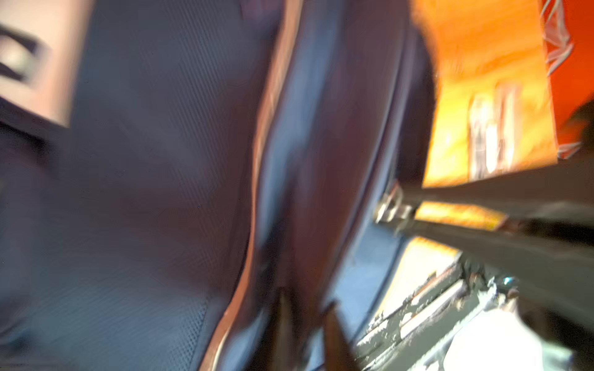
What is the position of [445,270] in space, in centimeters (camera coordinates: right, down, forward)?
(24.1, 14.2, 34.7)

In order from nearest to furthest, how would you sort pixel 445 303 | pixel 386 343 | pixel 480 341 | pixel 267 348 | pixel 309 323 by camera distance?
1. pixel 267 348
2. pixel 309 323
3. pixel 386 343
4. pixel 445 303
5. pixel 480 341

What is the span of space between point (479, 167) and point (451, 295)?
212mm

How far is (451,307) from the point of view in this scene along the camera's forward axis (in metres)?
0.356

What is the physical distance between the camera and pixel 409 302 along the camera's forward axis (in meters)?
0.327

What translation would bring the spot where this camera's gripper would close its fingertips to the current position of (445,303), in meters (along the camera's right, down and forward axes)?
(0.247, 0.146, 0.258)

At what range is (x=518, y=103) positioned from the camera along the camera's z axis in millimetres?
385

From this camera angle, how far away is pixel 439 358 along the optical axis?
358mm

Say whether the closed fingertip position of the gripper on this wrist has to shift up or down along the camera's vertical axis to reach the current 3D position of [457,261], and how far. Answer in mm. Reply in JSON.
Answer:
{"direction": "down", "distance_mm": 81}

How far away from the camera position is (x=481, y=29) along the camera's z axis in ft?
1.121

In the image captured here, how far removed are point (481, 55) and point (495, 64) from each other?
0.038 m

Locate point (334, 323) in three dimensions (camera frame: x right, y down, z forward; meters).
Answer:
(0.011, 0.046, 0.071)

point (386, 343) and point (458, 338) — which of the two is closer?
point (386, 343)

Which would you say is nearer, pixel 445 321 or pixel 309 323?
pixel 309 323

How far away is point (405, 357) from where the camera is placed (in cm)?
33.2

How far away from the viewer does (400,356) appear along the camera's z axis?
32.8 cm

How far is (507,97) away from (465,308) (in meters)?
0.361

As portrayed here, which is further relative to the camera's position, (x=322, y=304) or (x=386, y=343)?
(x=386, y=343)

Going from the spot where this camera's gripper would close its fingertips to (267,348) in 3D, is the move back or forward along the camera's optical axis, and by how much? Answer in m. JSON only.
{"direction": "back", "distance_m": 0.032}

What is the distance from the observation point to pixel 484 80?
0.351 meters

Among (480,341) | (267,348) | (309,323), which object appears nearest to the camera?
(267,348)

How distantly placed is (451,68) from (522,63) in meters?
0.188

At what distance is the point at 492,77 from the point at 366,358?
0.477m

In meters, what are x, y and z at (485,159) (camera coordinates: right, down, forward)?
(0.324, -0.032, 0.363)

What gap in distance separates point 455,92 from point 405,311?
0.334m

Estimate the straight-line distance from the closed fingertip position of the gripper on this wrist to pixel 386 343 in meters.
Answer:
0.320

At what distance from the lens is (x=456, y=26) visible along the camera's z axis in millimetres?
323
